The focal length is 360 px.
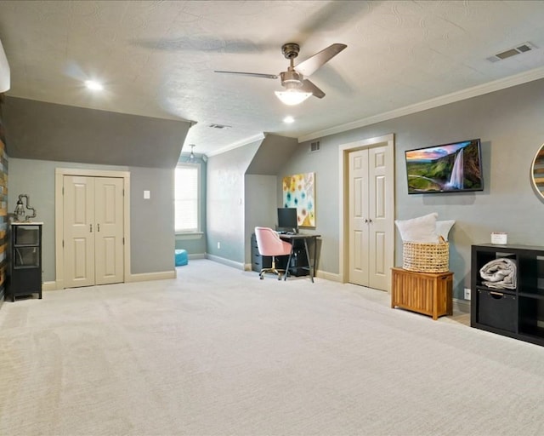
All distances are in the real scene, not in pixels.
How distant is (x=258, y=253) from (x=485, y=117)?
4165 millimetres

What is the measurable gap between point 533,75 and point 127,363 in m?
4.39

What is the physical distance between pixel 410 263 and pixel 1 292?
485 cm

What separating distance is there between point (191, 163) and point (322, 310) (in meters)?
5.46

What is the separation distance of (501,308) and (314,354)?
6.11 ft

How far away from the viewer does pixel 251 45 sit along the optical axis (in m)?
2.83

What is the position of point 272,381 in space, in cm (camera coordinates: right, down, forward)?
(0, 110, 240)

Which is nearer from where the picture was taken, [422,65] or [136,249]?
[422,65]

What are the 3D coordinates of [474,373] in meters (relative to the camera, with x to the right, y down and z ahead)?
(1.44, 1.10, 2.52)

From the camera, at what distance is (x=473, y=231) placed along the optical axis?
12.9 ft

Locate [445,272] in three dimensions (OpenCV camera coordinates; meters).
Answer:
(1.90, 0.59, 3.89)

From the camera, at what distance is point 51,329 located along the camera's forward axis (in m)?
3.42

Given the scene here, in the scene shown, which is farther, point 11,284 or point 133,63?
point 11,284

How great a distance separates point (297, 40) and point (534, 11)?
5.22 ft

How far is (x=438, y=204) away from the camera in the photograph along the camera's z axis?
4297 millimetres

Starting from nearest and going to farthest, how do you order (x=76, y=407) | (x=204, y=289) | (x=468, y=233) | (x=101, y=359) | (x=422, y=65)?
(x=76, y=407)
(x=101, y=359)
(x=422, y=65)
(x=468, y=233)
(x=204, y=289)

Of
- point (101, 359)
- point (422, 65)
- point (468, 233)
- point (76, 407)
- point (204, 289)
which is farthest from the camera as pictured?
point (204, 289)

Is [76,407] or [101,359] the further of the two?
[101,359]

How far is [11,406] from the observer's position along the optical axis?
2.08 metres

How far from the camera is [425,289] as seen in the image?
385cm

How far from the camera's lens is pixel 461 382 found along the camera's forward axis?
2381mm

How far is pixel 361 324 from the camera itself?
11.9ft

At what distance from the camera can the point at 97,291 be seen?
16.7 feet
